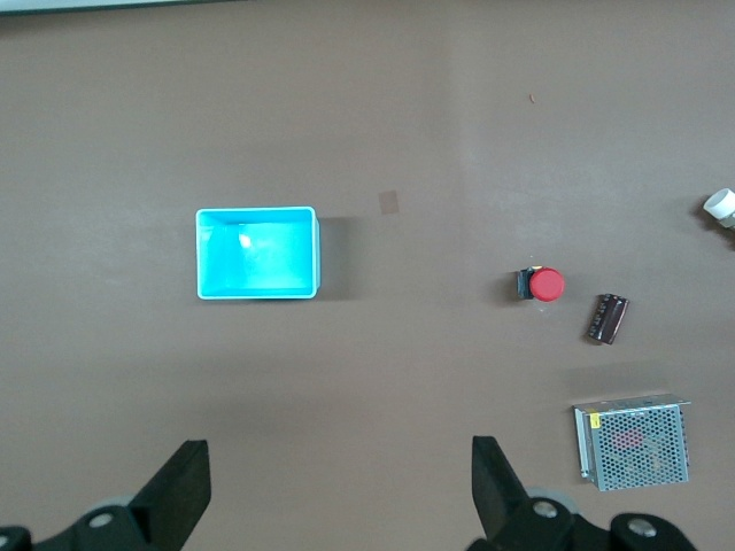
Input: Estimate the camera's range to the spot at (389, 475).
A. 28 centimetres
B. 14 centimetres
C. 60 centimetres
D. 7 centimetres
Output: C. 60 centimetres
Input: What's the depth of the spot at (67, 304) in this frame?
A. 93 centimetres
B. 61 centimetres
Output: B. 61 centimetres
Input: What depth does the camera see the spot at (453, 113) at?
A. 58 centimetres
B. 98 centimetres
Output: A. 58 centimetres
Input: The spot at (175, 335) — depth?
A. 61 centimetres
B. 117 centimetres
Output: A. 61 centimetres
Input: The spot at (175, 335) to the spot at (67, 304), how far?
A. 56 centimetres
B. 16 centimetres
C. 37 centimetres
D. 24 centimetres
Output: B. 16 centimetres
